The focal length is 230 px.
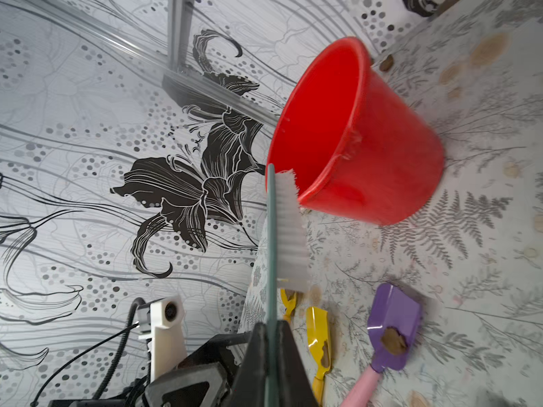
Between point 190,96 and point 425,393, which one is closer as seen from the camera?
point 425,393

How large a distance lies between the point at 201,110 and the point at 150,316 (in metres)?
0.671

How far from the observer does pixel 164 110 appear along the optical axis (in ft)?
2.413

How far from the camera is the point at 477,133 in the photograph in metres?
0.278

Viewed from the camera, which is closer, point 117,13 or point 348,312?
point 348,312

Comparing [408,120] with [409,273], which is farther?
[409,273]

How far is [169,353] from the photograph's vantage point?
0.270 meters

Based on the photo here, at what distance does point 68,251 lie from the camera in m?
0.623

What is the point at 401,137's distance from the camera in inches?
9.91

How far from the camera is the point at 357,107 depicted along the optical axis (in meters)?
0.207

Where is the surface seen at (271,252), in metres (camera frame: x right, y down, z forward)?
(0.000, 0.022, 0.108)

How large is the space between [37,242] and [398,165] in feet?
2.755

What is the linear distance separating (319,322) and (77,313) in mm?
665

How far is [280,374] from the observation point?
0.069 meters

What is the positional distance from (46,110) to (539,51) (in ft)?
3.178

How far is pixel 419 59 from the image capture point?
387mm

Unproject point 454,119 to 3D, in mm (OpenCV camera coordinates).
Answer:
(247, -106, 308)

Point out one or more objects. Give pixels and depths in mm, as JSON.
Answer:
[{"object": "brush", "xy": [287, 225], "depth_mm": 121}]
